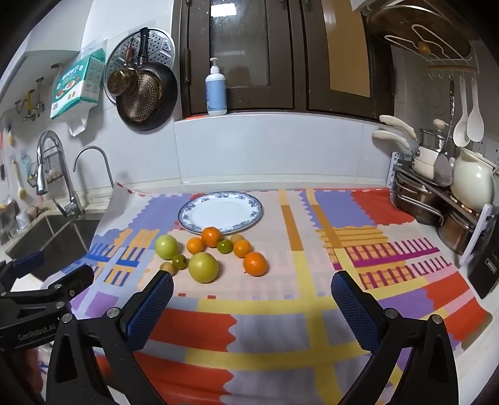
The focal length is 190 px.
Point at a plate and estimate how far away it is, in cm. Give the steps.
Position in the image: (231, 211)
Endpoints: (178, 213), (262, 212)
Apparent size = √((262 - 178)² + (213 - 212)²) = 84 px
Real size ≈ 22.2 cm
Distance from the camera = focal length · real size / apparent size = 190 · 22.2 / 84 = 50.2 cm
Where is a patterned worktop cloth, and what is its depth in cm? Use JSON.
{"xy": [241, 339], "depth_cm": 21.1}
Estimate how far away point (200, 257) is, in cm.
29.1
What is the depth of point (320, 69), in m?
0.459
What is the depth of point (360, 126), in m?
0.491
